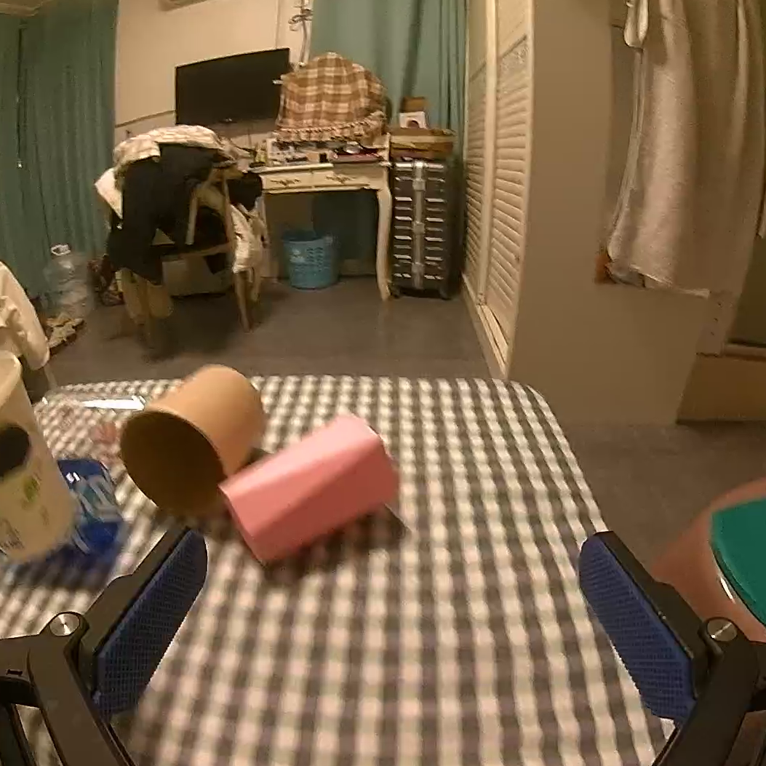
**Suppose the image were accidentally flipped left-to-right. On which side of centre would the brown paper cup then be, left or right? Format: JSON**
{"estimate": "right"}

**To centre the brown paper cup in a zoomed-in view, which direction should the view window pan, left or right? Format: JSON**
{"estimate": "left"}

